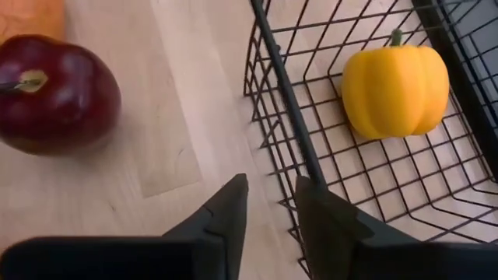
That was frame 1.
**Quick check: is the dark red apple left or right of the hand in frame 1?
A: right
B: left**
B

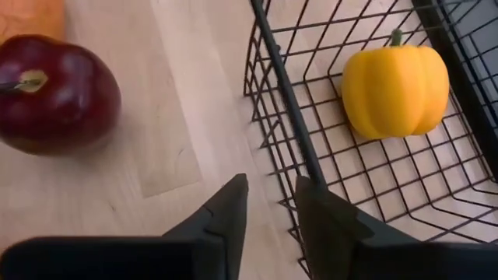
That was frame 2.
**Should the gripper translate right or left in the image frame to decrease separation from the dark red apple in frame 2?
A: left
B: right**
A

